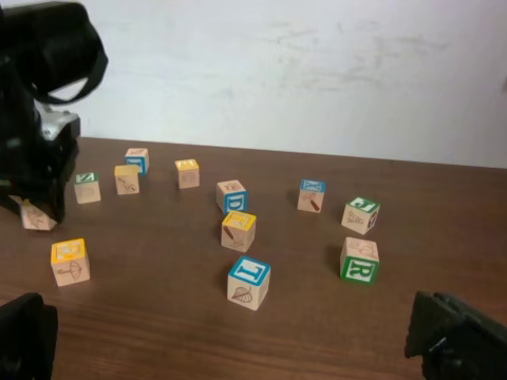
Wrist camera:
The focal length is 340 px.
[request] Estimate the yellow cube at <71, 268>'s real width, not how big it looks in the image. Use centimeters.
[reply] Somewhere near 3.1 centimeters.
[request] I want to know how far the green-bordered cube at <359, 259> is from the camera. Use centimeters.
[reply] Close to 33.2 centimeters.
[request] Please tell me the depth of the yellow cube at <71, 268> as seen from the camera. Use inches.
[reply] Roughly 12.8 inches.
